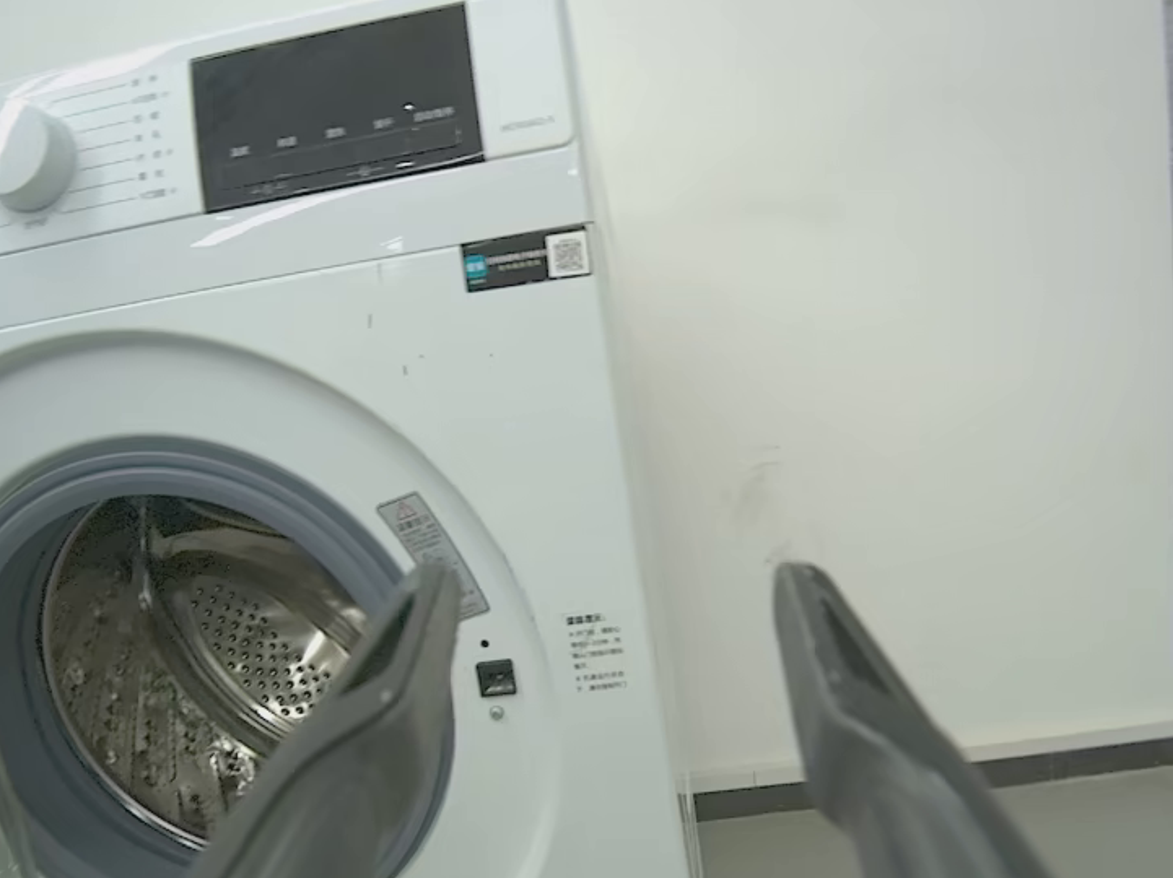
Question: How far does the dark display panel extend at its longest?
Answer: about 5.9 inches

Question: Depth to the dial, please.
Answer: about 16.3 inches

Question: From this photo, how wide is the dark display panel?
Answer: about 3.1 inches

